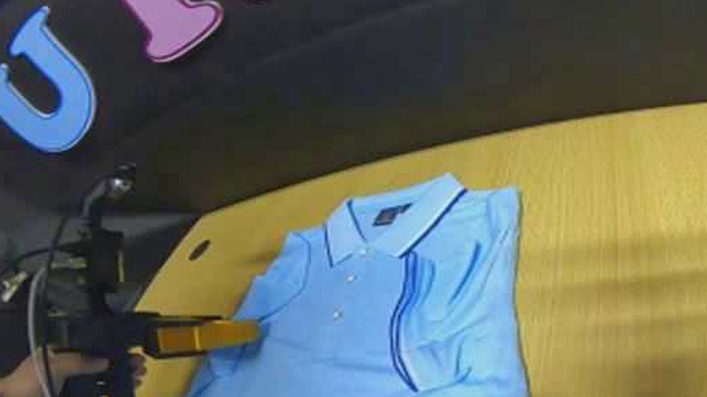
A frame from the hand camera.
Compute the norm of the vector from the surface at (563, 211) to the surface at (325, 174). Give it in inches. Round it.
about 16 inches
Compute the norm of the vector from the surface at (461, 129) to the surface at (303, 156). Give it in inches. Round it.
about 10 inches
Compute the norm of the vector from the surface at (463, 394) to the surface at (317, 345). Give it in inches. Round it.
about 7 inches
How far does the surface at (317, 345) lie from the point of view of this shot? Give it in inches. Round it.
about 16 inches
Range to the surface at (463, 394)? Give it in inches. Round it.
about 11 inches
